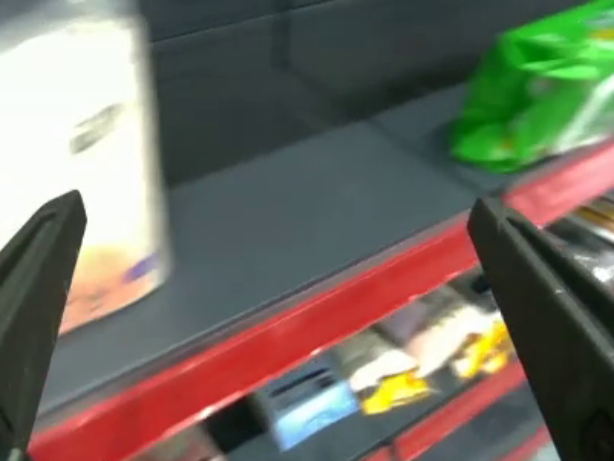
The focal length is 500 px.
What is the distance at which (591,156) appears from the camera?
1.509 feet

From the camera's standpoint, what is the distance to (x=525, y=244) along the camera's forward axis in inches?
4.44

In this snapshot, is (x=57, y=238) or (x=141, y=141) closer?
(x=57, y=238)

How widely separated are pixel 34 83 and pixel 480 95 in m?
0.329

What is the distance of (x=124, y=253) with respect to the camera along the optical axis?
292mm

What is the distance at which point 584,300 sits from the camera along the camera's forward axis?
99 millimetres

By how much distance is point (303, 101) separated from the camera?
523 millimetres

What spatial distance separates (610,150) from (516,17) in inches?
12.84

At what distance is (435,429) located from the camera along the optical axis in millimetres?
747

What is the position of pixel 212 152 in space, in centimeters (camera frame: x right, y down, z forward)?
(-8.7, -7.0, 44.6)

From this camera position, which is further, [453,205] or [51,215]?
[453,205]

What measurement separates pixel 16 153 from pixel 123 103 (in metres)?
0.058

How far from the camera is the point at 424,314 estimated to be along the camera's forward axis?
773mm

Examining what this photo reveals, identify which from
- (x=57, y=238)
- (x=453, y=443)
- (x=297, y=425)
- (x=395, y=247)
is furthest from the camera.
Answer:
(x=453, y=443)

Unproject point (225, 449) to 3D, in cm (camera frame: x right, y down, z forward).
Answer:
(-10.9, 28.9, 65.5)

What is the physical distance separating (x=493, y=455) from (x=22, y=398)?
45.68 inches

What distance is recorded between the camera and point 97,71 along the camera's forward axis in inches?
9.09

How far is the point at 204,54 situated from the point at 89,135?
0.327 meters

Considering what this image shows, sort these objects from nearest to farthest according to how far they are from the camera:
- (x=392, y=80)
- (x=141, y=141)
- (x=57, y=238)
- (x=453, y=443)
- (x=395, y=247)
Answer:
(x=57, y=238) < (x=141, y=141) < (x=395, y=247) < (x=392, y=80) < (x=453, y=443)

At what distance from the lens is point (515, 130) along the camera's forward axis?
0.410 metres

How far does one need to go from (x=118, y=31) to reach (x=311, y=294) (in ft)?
0.635

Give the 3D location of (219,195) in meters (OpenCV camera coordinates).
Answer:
(-0.072, -0.028, 0.402)

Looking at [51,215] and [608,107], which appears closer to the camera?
[51,215]
